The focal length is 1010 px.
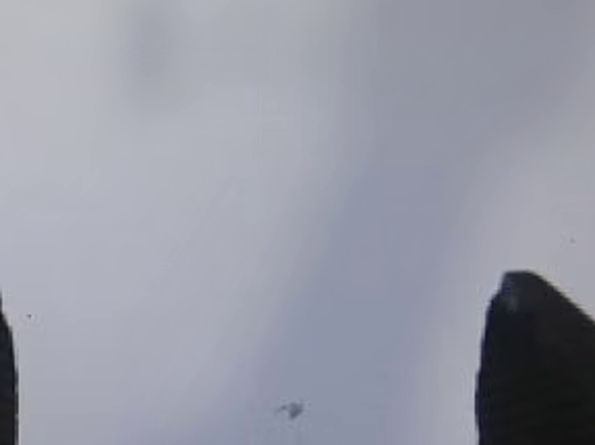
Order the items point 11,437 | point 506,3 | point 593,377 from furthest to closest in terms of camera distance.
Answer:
point 506,3
point 11,437
point 593,377

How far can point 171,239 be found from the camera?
334 millimetres

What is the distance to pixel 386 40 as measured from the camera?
31.2cm

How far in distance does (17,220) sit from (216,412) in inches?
3.61

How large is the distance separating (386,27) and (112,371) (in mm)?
145

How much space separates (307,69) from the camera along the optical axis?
317 millimetres

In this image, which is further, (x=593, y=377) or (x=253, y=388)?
(x=253, y=388)

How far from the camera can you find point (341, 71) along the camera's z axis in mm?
316

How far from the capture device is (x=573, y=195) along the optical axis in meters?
0.312

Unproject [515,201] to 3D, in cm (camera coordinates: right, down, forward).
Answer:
(6.6, -0.7, 31.5)

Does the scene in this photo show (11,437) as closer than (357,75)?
Yes

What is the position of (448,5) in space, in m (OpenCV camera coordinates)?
(0.046, -0.066, 0.308)

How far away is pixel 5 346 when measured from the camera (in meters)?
0.117

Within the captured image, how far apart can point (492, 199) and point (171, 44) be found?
0.112 meters

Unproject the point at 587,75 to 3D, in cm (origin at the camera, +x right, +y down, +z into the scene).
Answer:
(8.6, -4.4, 30.5)

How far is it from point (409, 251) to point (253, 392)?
2.71 inches

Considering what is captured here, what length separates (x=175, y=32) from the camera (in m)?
0.322

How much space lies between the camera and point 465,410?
0.329 metres

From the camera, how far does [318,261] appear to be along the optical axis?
0.328 m

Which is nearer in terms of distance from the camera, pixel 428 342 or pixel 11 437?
pixel 11 437

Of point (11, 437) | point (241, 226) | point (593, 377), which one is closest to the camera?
point (593, 377)

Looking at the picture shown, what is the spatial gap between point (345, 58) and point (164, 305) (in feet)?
0.329

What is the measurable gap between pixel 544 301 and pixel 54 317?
0.851 ft
